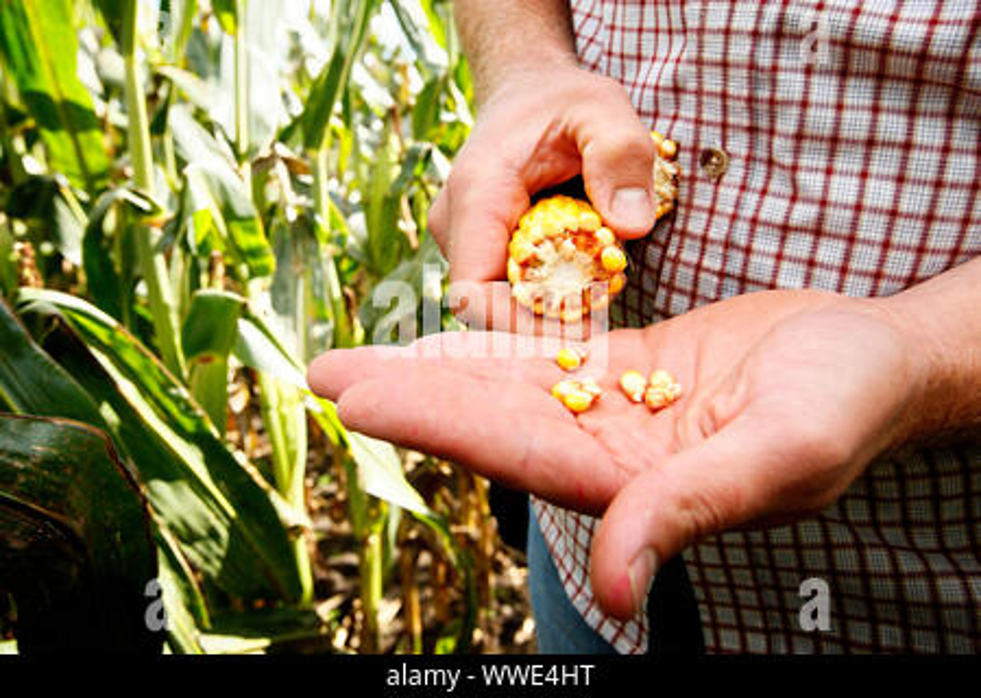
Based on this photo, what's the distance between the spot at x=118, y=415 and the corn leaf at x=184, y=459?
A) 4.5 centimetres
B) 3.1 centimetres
B

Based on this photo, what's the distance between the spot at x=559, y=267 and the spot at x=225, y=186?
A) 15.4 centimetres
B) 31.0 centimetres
A

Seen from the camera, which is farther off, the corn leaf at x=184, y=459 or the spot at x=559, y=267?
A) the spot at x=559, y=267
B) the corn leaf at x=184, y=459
B

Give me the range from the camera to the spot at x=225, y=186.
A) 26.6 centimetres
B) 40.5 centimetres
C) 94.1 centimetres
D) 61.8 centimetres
B

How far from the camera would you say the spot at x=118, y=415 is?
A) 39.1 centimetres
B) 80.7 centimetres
A

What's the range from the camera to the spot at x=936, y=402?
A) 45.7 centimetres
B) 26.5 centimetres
B

